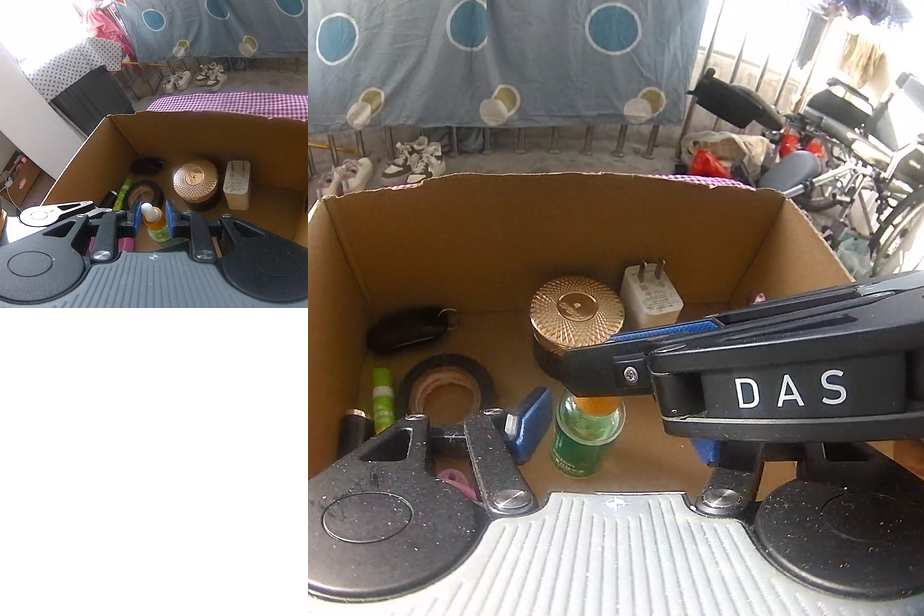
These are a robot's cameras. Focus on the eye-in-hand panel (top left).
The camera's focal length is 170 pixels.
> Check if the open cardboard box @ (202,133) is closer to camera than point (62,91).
yes
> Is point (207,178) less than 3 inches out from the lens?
no
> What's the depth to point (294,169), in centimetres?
13.5 centimetres
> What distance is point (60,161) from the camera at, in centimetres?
86.3 centimetres
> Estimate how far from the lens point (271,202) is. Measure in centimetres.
16.8 centimetres
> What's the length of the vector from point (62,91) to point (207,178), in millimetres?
958 millimetres
